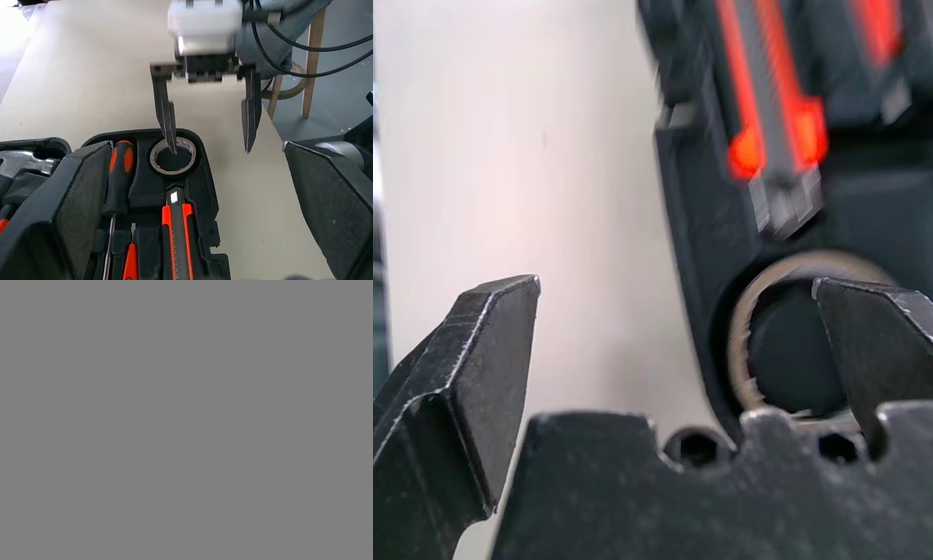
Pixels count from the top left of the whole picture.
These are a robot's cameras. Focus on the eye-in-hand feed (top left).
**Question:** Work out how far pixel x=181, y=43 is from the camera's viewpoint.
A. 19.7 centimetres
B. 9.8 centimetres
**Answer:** A

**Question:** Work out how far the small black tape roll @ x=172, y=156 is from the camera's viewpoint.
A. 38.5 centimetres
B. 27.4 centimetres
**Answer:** B

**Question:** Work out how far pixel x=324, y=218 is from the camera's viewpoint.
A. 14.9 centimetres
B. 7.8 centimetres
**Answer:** B

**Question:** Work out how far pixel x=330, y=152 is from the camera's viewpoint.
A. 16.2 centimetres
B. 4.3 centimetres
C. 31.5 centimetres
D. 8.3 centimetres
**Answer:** D

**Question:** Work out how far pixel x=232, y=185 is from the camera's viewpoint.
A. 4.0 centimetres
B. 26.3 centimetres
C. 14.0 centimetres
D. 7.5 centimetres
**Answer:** B

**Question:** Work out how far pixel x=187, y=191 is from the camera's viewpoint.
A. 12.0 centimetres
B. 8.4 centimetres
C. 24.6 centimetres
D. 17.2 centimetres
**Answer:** C

